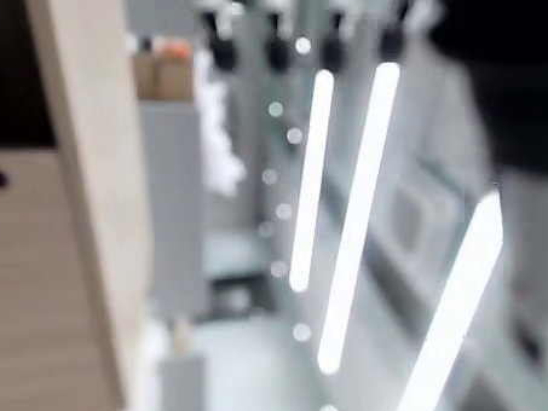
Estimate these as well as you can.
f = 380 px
> Tell me the distance from the viewpoint to point (40, 226).
38.3 cm
> Which is further off, point (73, 35) or point (506, 227)?
point (73, 35)
> Tell me how far into the scene point (61, 178) sits, measured from the camera.
37.2 cm
> Is point (59, 288) less than 89 cm from the camera?
yes
